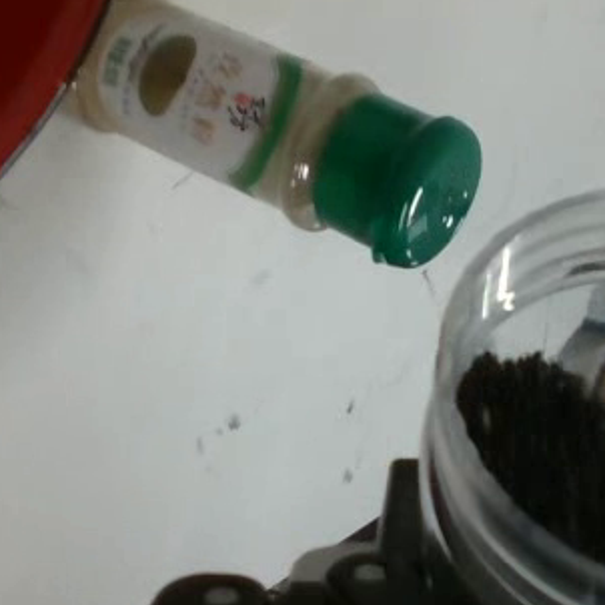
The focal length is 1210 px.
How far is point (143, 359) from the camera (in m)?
0.386
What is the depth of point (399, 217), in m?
0.265
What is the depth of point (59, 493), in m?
0.378
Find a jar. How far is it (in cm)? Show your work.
Pixel: (331, 151)
Endpoints: (250, 192), (309, 63)
Size in pixels = sqrt((309 - 250)**2 + (192 - 63)**2) = 142 px
Actual size ~ 3.3 cm
Depth = focal length * actual size / size in pixels = 1210 * 3.3 / 142 = 28.1 cm
